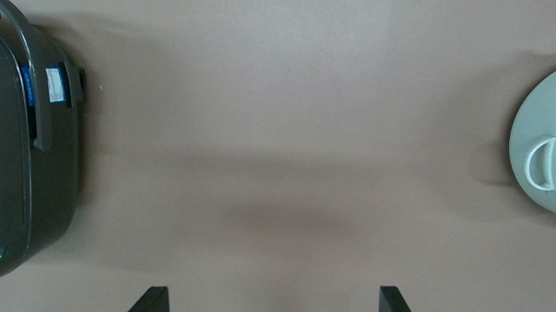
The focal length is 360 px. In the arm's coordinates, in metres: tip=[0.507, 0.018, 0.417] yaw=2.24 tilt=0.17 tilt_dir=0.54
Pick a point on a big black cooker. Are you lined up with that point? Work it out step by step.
Big black cooker: pixel (32, 146)
Going straight down, the gripper lands at: (296, 132)
Gap right in the image ≈ -0.319 m
Gap up in the image ≈ 0.015 m (as if seen from straight overhead; perspective puts the point's pixel below the landing spot)
Image right, in the arm's axes = (cos(yaw), sin(yaw)) = (cos(2.24), sin(2.24)) = (-0.620, 0.784)
Image up, in the arm's axes = (-sin(yaw), cos(yaw)) = (-0.784, -0.620)
Move = gap right × image right + gap up × image up = -0.319 × (-0.620, 0.784) + 0.015 × (-0.784, -0.620) = (0.186, -0.259) m
Target = tip + move = (0.507, 0.018) + (0.186, -0.259) = (0.693, -0.241) m
Length of the move = √(0.186² + (-0.259)²) = 0.319 m
Lined up (within 0.02 m)? 0.319 ≥ 0.02, so no
